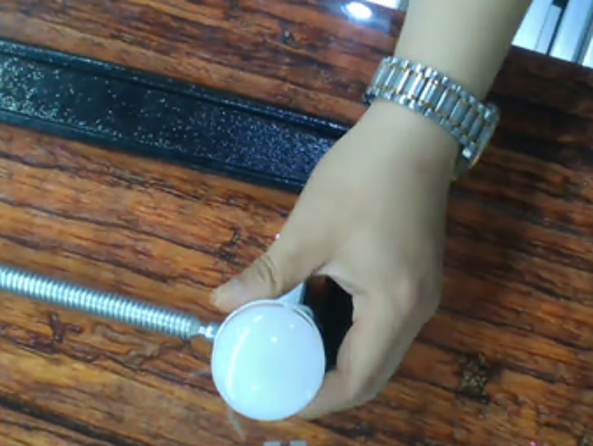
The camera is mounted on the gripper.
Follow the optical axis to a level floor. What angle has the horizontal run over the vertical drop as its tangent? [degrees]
2

